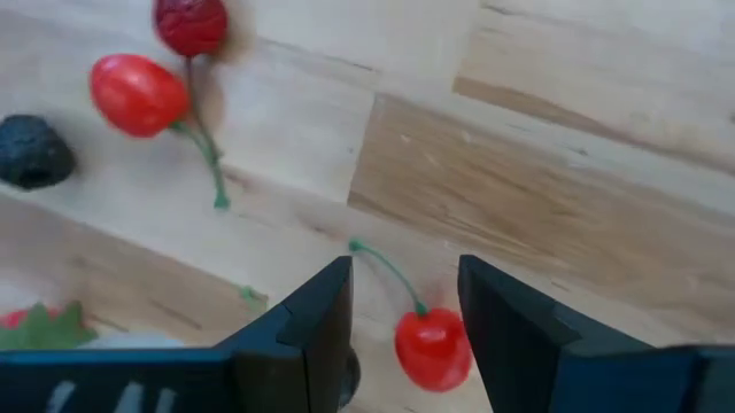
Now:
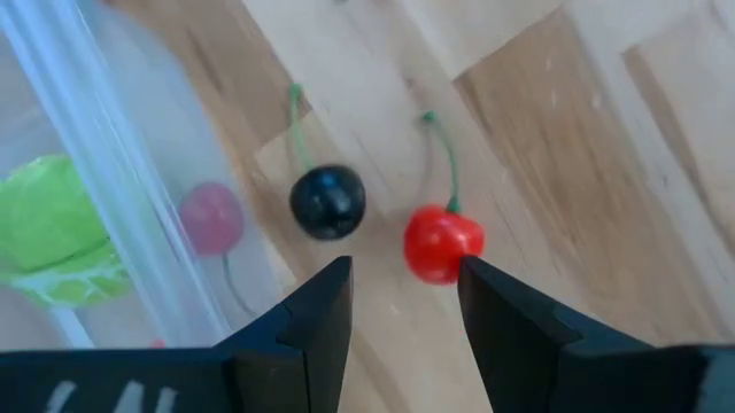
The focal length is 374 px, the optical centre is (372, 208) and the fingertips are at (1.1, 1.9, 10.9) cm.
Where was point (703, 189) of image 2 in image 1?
[621, 135]
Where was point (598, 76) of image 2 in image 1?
[451, 118]
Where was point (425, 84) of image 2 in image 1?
[330, 221]
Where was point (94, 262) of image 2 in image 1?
out of view
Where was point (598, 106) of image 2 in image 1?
[471, 138]
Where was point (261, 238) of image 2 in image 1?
out of view
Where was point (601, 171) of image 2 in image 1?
[521, 184]
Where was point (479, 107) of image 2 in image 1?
[382, 208]
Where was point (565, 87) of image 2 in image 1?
[433, 145]
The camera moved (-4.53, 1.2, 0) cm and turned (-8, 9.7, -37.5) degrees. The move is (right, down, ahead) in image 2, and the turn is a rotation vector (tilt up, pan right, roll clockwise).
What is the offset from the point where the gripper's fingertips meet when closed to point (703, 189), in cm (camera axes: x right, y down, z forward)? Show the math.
Match in image 1: (621, 135)
Lens distortion: small
Corrected for the turn = (621, 135) rotated by (8, -9.7, 37.5) degrees = (552, 228)
Shift in x = 552 - 703 = -151 px
Pixels from centre = 552 - 372 = 180 px
Depth = (focal length * move right - pixels from centre * move ahead) / shift = (374 * (-4.53) - 180 * 0) / (-151) = (-1694.22 - 0) / (-151) = -1694.22 / (-151) = 11.2 cm
Right of the camera: about 10.1 cm
Down from the camera: about -0.6 cm
Offset = (right, down, depth) - fingertips = (10.1, -0.6, 11.2) - (1.1, 1.9, 10.9) = (9.0, -2.5, 0.3) cm
Is that point where the fingertips would close? no
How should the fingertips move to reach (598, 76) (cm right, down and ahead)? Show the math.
Match in image 1: (451, 118)
Lens distortion: small
Corrected for the turn = (451, 118) rotated by (8, -9.7, 37.5) degrees = (447, 116)
Shift in x = 447 - 598 = -151 px
Pixels from centre = 447 - 372 = 75 px
Depth = (focal length * move right - pixels from centre * move ahead) / shift = (374 * (-4.53) - 75 * 0) / (-151) = (-1694.22 - 0) / (-151) = -1694.22 / (-151) = 11.2 cm
Right of the camera = (x - centre x) * depth / focal length = (598 - 372) * 11.2 / 374 = 6.8 cm
Down from the camera = (y - centre y) * depth / focal length = (76 - 208) * 11.2 / 374 = -4.0 cm
Offset = (right, down, depth) - fingertips = (6.8, -4.0, 11.2) - (1.1, 1.9, 10.9) = (5.7, -5.9, 0.3) cm
Is that point where the fingertips would close? no
